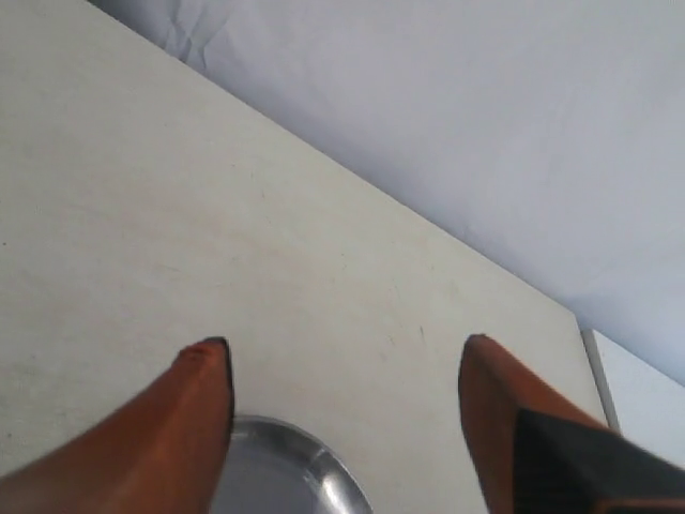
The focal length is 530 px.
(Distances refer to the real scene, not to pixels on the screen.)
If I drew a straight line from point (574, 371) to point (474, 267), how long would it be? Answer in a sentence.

A straight line from point (574, 371) to point (474, 267) would be 11 inches long.

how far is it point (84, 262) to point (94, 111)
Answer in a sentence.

The segment joining point (84, 262) and point (94, 111) has a length of 5 inches.

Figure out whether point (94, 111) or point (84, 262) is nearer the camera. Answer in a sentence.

Looking at point (84, 262) and point (94, 111), the camera sits closer to point (84, 262).

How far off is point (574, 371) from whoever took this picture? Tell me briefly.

The camera sees point (574, 371) at a depth of 35 inches.

